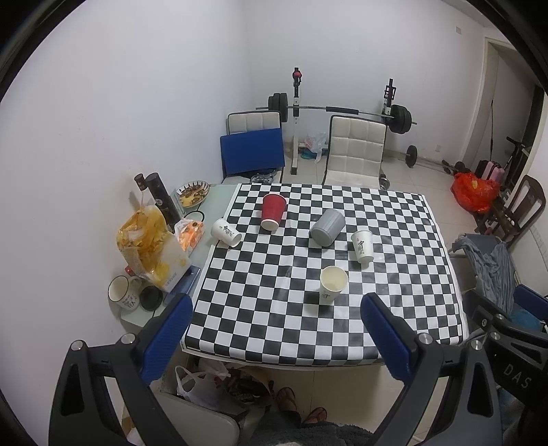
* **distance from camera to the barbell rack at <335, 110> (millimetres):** 1796
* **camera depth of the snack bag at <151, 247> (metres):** 0.488
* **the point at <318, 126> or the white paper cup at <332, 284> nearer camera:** white paper cup at <332, 284>
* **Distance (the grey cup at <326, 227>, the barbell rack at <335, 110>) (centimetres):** 173.2
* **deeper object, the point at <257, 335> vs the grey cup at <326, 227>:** grey cup at <326, 227>
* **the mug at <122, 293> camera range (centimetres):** 52.9
